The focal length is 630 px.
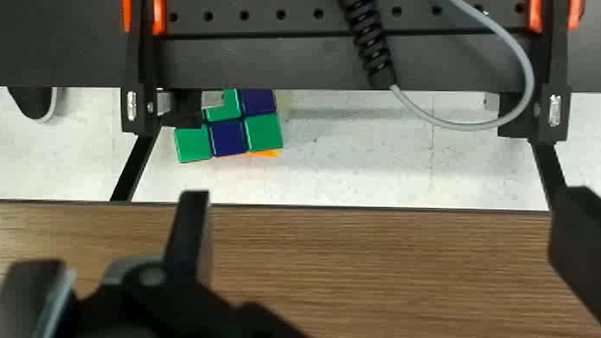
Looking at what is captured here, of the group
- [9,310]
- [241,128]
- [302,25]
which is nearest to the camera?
[9,310]

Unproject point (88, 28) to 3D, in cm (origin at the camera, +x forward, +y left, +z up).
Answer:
(49.8, 17.1, 11.3)

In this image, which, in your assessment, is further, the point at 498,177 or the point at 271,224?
the point at 498,177

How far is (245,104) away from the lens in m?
1.120

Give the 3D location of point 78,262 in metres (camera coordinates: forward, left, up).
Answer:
(0.507, 0.179, -0.076)

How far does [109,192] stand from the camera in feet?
4.139

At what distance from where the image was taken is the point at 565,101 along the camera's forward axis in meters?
0.431

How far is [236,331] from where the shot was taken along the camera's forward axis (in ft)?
0.301

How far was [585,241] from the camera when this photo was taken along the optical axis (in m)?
0.148

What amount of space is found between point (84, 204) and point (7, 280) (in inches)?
16.19

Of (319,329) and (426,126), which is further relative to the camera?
(426,126)

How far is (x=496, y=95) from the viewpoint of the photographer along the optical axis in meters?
0.484

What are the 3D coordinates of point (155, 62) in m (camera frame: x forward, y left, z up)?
(0.497, 0.116, 0.085)

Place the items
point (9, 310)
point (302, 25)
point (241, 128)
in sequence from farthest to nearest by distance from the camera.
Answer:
point (241, 128) → point (302, 25) → point (9, 310)

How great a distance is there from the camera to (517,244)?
0.460 metres

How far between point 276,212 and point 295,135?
712 millimetres

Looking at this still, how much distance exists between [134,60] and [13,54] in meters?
0.121

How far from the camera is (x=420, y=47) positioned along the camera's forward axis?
1.518ft

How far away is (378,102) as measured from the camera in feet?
3.786

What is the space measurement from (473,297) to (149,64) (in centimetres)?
29.8

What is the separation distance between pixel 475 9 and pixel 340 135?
756 mm

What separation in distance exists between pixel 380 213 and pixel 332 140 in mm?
712

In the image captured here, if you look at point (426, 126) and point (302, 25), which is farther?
point (426, 126)
